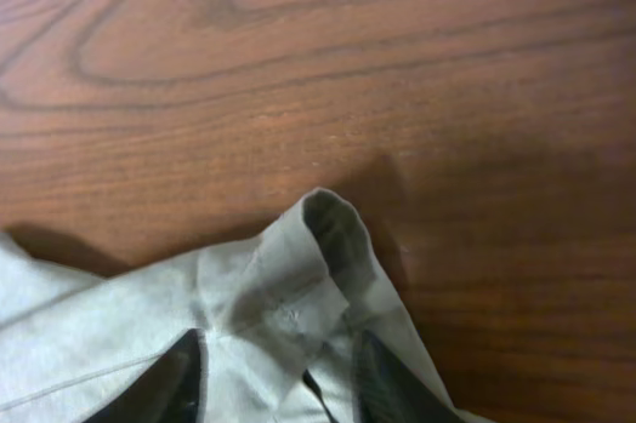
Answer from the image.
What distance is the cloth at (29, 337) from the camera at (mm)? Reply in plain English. Roughly 180 mm.
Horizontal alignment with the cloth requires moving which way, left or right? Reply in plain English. Left, as far as I can tell.
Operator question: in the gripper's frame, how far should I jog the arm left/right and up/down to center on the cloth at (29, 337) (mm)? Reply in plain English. It's 116 mm left and 55 mm down in the gripper's frame.
